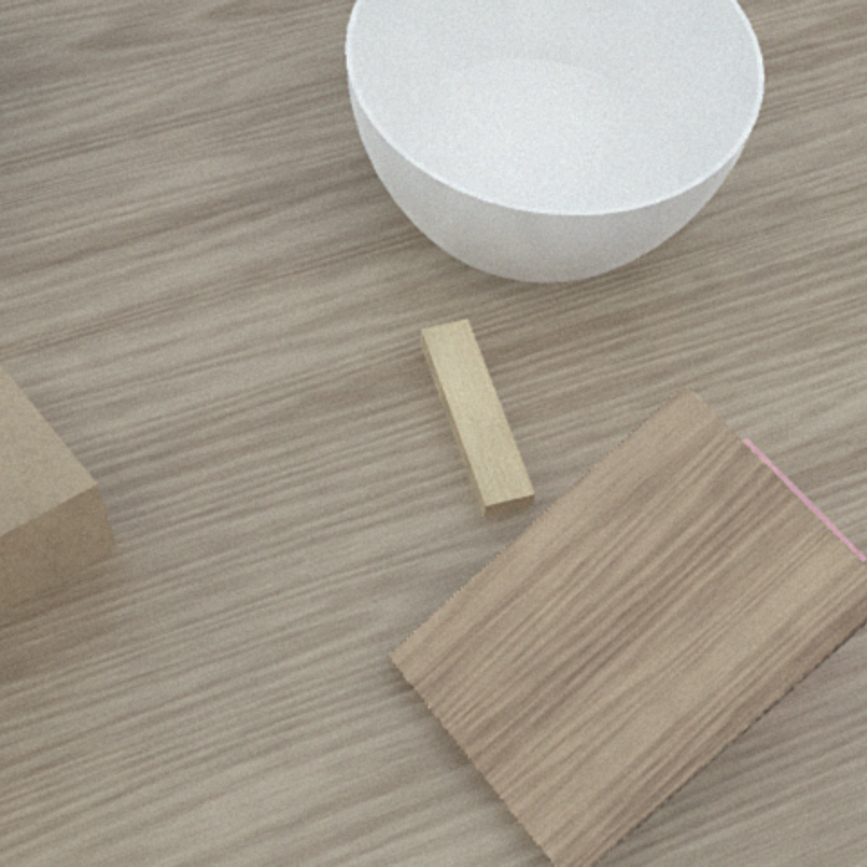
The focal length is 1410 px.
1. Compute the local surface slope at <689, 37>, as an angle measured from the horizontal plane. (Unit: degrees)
75 degrees
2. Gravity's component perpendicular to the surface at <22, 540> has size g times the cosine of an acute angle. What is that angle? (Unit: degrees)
90 degrees
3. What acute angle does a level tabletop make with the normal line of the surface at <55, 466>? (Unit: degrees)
66 degrees
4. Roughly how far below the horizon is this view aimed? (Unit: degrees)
59 degrees
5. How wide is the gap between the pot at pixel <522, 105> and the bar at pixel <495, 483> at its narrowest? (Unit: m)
0.019 metres
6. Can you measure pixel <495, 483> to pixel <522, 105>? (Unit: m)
0.158 metres
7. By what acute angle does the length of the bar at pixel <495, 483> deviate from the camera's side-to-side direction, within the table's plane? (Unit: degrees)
73 degrees
